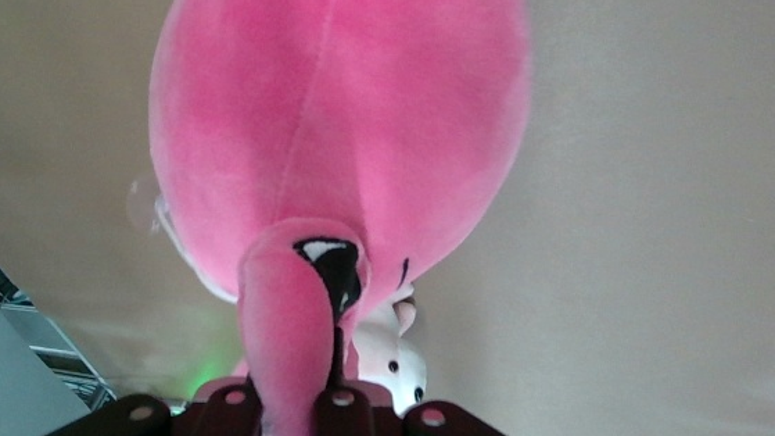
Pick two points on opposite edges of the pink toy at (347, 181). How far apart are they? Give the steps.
Actual span: about 11.6 cm
Endpoints: (154, 61), (454, 248)
Span in pixels = sqrt((454 - 154)^2 + (248 - 61)^2) = 354 px
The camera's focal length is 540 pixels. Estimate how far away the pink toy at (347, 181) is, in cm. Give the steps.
Distance = focal length * actual span / span in pixels = 540 * 11.6 / 354 = 17.7 cm
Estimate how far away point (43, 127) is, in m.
0.613
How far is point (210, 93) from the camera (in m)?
0.162
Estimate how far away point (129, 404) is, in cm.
11.1
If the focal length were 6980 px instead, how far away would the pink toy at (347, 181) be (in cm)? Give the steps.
Distance = focal length * actual span / span in pixels = 6980 * 11.6 / 354 = 228.7 cm
